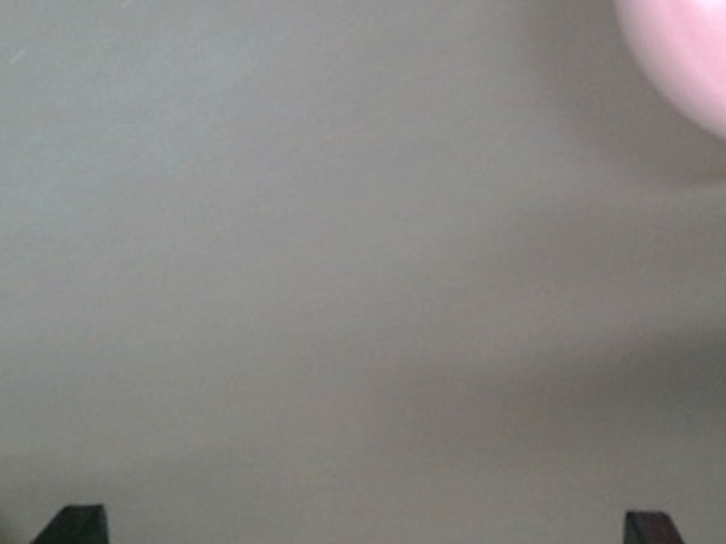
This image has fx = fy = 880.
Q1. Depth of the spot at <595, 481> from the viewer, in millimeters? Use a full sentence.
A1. The camera sees the spot at <595, 481> at a depth of 372mm.

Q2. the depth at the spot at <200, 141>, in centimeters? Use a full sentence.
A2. The spot at <200, 141> has a depth from the camera of 37.6cm.

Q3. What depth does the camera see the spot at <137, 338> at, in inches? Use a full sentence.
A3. From where the picture was taken, the spot at <137, 338> is about 15.6in away.

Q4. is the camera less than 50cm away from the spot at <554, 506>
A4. Yes

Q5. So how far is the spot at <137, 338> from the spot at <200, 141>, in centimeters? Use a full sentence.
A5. As the crow flies, the spot at <137, 338> to the spot at <200, 141> is 9.2cm.

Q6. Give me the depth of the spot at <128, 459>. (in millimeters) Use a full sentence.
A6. The estimated depth of the spot at <128, 459> from the camera is 407mm.

